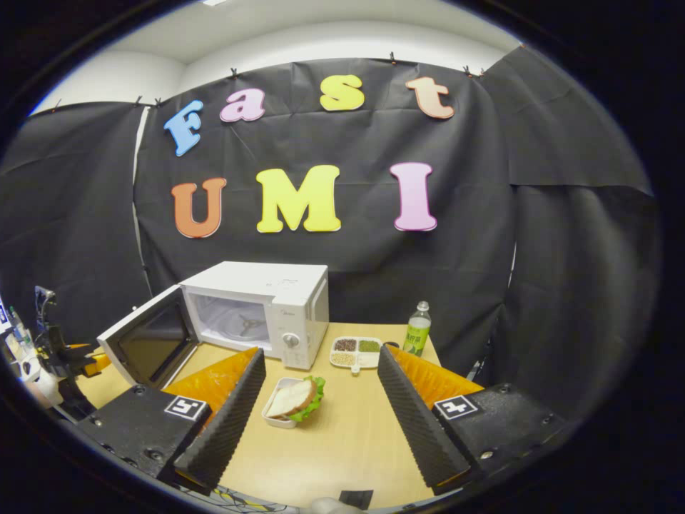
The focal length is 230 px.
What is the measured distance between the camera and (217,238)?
949 mm

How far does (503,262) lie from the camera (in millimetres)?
790

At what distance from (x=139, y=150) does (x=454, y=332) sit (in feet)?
6.866

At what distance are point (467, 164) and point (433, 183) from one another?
0.603ft

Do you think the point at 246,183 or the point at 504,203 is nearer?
the point at 504,203

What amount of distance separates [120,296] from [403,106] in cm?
153.3

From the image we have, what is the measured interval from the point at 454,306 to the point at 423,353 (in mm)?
340

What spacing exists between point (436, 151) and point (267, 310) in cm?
87.0

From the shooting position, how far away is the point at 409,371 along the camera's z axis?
0.111m

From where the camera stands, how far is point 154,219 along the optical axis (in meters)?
0.945

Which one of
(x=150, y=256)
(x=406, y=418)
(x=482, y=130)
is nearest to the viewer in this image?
(x=406, y=418)

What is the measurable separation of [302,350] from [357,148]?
0.842 metres

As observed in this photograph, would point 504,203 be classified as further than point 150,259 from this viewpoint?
No

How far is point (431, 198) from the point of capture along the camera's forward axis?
0.812m

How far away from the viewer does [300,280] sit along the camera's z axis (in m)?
0.655

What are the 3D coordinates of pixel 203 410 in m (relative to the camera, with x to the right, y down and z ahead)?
(-0.050, 0.067, 0.056)

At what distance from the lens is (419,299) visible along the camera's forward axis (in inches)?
35.84

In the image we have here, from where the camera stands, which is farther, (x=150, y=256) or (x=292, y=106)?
(x=150, y=256)

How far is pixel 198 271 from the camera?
0.990 m

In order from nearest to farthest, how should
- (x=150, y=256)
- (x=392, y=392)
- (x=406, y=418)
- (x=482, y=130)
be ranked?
(x=406, y=418) < (x=392, y=392) < (x=482, y=130) < (x=150, y=256)

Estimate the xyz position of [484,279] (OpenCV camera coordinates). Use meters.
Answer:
(0.599, 0.100, 0.828)

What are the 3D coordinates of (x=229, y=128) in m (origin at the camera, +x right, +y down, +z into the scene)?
(-0.502, -0.695, 0.818)

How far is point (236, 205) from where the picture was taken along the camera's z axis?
0.911 metres
